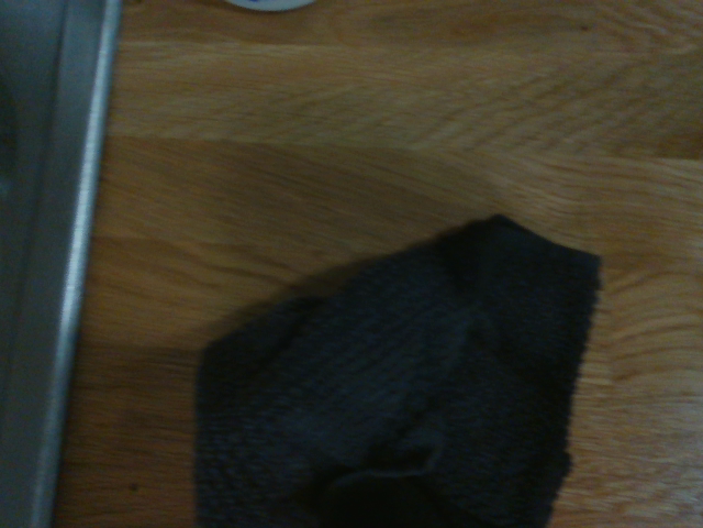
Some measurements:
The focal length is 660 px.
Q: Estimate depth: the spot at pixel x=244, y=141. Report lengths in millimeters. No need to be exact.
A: Depth: 316 millimeters.
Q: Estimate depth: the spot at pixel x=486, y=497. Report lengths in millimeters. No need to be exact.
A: Depth: 258 millimeters.
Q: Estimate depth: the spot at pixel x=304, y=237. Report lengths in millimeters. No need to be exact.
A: Depth: 304 millimeters.
